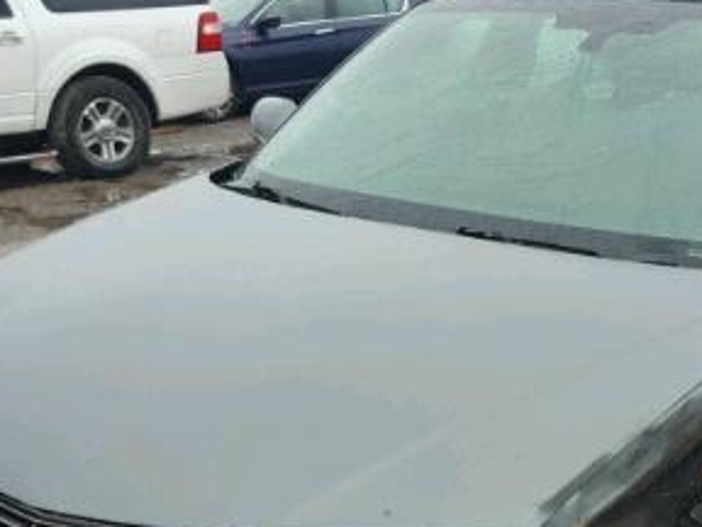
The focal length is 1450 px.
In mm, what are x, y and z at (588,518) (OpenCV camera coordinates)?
(399, 427, 2394)

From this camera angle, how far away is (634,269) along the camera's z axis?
319 cm

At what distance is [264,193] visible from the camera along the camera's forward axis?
402 centimetres

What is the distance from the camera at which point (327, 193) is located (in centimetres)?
388

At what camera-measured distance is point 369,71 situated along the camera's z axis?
442 cm

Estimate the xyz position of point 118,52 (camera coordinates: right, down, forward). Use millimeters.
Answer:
(-1773, -1606, 11417)

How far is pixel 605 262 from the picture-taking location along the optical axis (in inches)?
128

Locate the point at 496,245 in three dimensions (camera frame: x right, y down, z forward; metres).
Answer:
(0.34, -0.04, 3.40)

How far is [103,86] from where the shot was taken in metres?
11.5

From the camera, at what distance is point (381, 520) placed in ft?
7.70

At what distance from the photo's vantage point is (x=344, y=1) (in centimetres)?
1510

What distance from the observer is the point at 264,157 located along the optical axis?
426 cm
